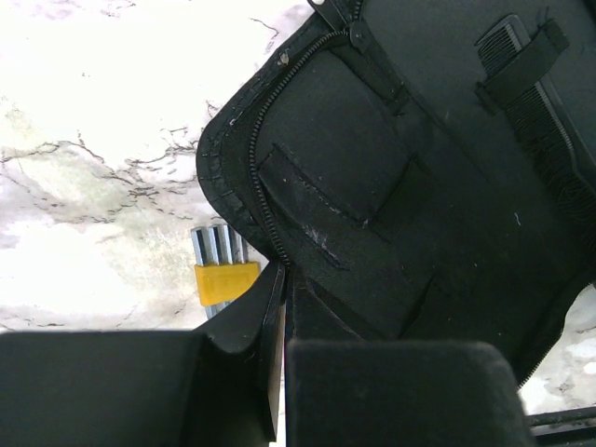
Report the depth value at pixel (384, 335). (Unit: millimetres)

~190 mm

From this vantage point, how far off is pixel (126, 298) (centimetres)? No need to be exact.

~20 cm

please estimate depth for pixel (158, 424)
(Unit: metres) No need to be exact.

~0.03 m

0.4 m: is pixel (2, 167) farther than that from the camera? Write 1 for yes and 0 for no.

0

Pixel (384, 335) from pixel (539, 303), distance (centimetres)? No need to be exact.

~10 cm

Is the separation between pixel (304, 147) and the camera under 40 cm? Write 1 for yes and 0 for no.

1

